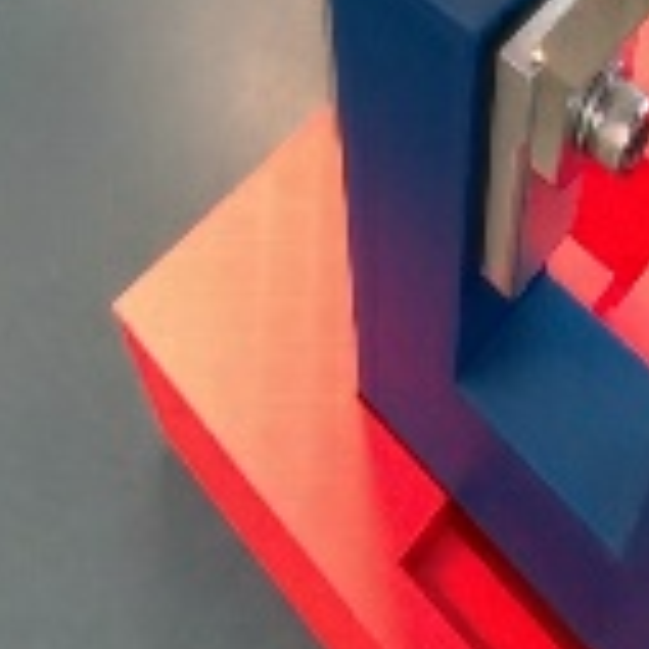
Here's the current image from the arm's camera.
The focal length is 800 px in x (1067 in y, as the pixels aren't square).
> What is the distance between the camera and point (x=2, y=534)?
It's about 0.25 m away.
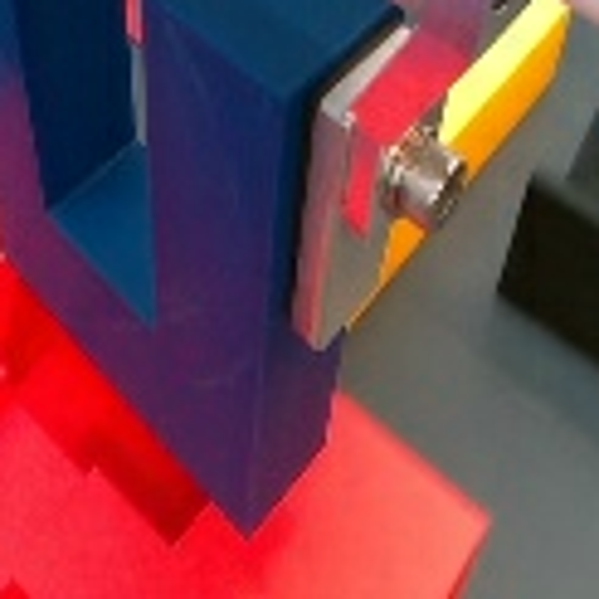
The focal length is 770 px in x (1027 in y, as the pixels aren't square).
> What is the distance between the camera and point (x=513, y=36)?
It's about 0.38 m away.
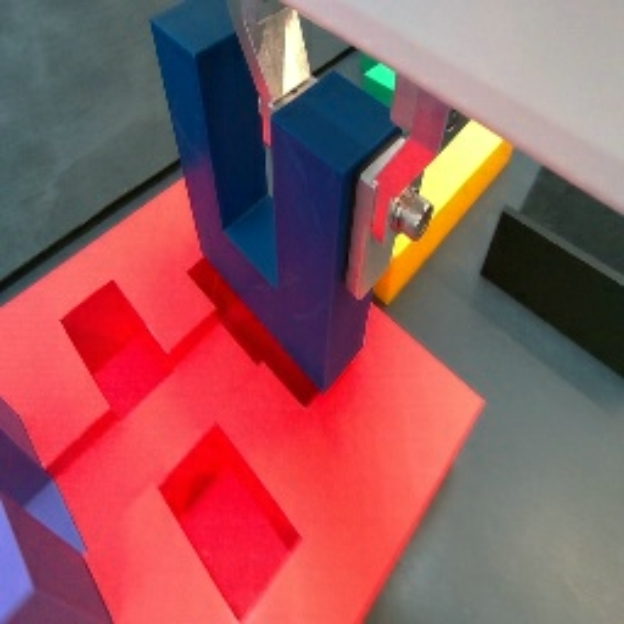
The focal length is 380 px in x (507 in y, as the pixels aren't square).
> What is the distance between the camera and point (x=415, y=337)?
It's about 0.28 m away.
